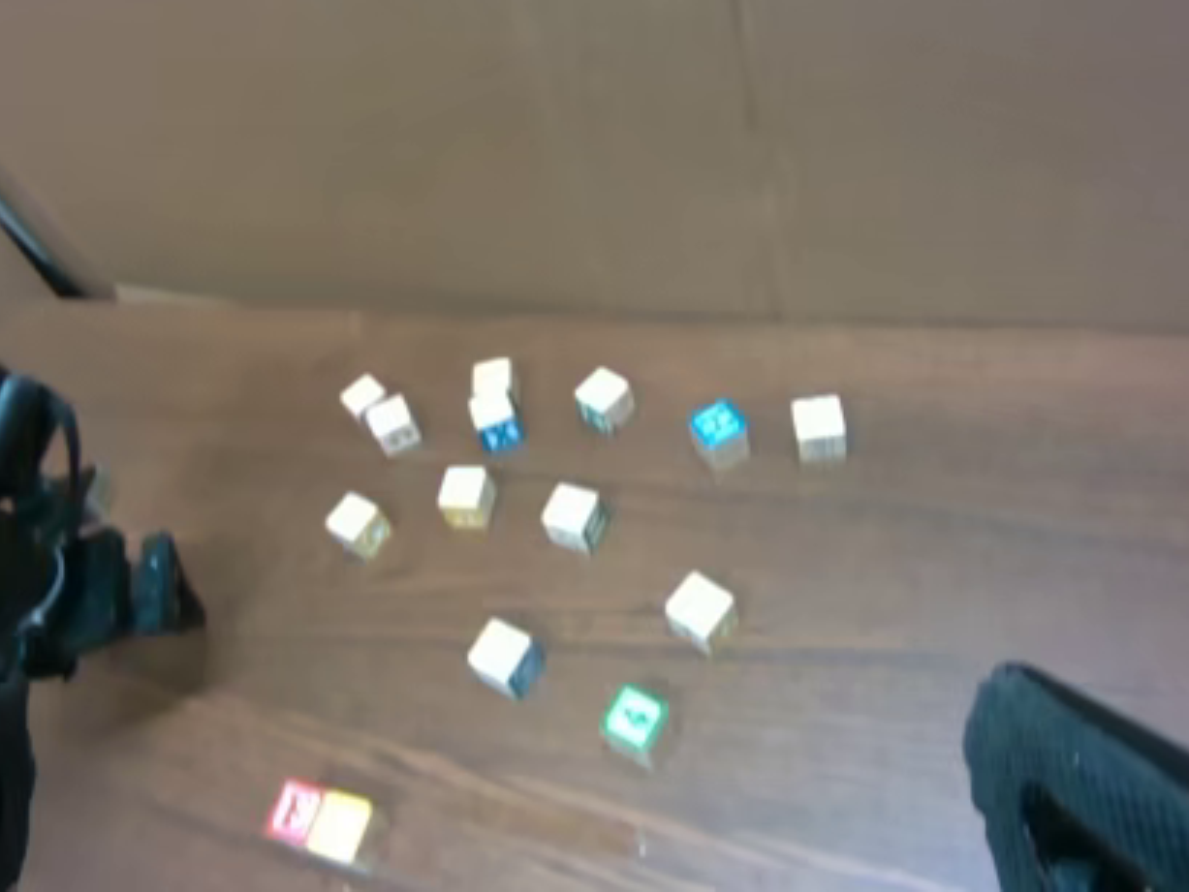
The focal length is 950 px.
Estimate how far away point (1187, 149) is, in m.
0.525
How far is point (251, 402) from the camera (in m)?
0.848
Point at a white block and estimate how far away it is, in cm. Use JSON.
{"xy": [699, 611], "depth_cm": 55.2}
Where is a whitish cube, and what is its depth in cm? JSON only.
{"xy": [507, 655], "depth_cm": 57.1}
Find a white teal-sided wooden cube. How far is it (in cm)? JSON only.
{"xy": [603, 396], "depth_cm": 68.6}
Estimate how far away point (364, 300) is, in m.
0.903
